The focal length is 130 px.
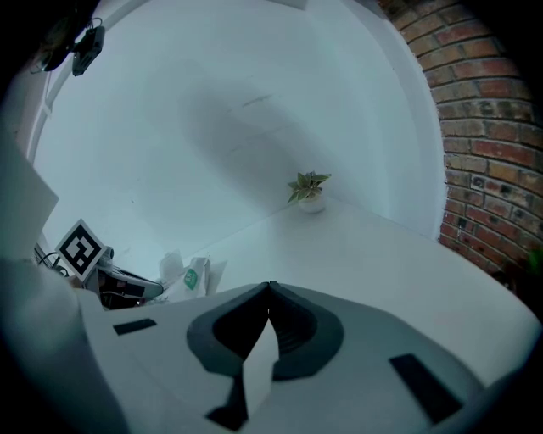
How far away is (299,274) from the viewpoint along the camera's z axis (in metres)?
0.154

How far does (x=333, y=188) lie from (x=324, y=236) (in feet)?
0.767

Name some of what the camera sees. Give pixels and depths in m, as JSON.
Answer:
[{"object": "pack", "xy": [188, 279], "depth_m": 0.172}]

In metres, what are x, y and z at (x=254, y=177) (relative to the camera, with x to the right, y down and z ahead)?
(-0.045, -0.106, 0.322)

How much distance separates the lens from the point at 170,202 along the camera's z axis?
0.306m

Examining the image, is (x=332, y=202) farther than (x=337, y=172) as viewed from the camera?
No

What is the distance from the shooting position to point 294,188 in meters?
0.259

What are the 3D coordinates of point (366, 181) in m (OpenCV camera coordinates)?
(0.327, -0.126, 0.372)

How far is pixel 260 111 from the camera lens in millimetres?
267

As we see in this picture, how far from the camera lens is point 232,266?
228mm

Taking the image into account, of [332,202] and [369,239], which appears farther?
[332,202]

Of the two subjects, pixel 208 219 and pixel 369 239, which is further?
pixel 208 219

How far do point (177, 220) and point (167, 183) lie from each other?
11.0 cm

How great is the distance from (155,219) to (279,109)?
469mm

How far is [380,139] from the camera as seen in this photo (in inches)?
12.61

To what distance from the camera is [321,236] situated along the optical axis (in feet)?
0.644

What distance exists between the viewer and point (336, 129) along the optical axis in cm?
30.3

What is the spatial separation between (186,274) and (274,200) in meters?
0.267
